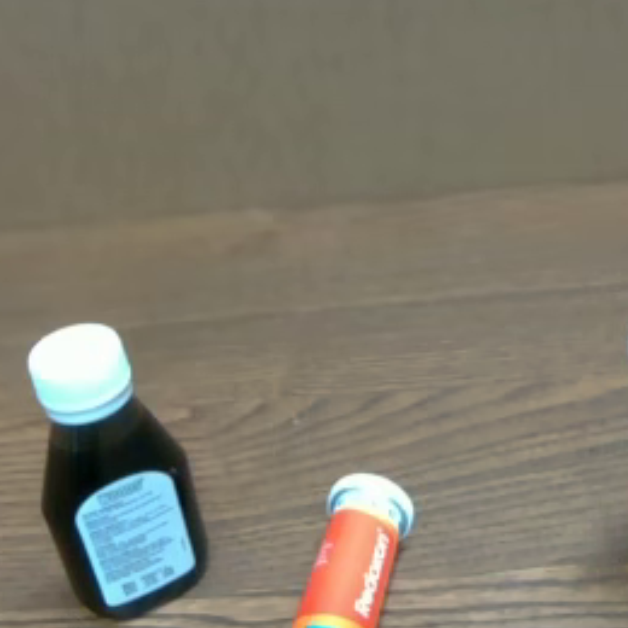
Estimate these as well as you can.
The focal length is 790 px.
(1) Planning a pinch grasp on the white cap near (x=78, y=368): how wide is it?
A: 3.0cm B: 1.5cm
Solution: A
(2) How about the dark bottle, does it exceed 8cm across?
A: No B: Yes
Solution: A
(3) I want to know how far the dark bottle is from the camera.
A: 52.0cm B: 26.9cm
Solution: B
